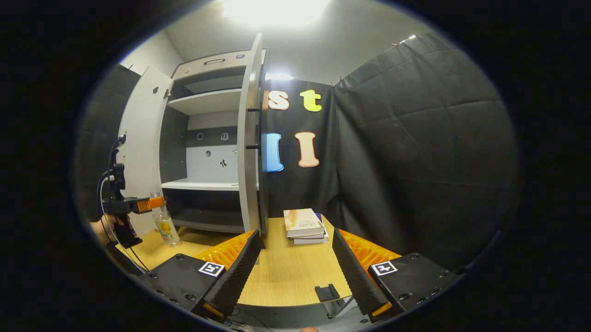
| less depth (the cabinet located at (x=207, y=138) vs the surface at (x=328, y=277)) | The surface at (x=328, y=277). |
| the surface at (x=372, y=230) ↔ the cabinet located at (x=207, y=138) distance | 1.27 meters. |
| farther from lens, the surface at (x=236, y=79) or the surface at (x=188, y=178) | The surface at (x=188, y=178). |
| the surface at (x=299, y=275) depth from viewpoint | 0.43 meters. |
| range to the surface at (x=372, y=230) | 0.83 meters. |
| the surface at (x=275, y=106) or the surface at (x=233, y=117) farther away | The surface at (x=275, y=106). |
